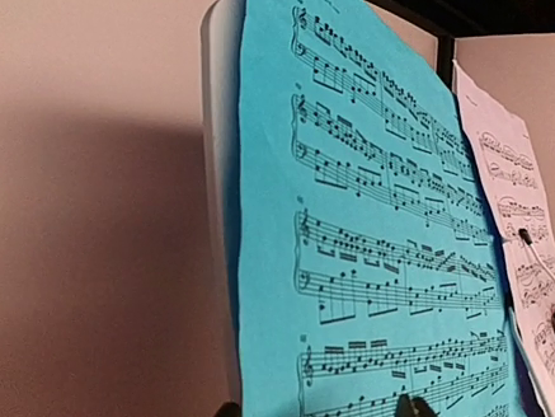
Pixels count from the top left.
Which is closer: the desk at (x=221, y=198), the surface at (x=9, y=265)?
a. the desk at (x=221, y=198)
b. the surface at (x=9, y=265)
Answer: a.
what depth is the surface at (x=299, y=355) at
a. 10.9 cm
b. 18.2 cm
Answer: a.
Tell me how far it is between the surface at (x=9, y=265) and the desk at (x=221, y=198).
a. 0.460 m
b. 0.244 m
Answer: a.
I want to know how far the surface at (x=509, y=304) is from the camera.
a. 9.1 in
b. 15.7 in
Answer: a.
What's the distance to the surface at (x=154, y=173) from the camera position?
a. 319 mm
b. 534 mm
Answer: b.
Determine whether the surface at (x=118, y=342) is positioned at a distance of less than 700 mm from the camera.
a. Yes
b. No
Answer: a.
